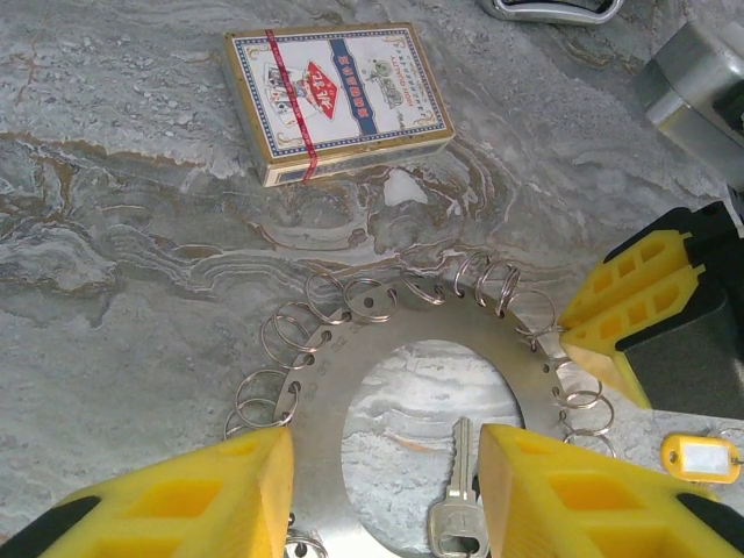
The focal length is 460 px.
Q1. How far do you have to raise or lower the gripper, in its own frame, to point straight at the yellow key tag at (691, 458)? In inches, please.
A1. down by 4.4 inches

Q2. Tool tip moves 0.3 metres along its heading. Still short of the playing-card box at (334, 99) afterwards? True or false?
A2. false

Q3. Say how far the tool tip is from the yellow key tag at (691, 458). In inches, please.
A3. 8.7 inches

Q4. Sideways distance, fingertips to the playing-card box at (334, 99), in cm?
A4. left by 2.1 centimetres

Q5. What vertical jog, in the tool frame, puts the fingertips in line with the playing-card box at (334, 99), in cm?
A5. up by 5.8 centimetres

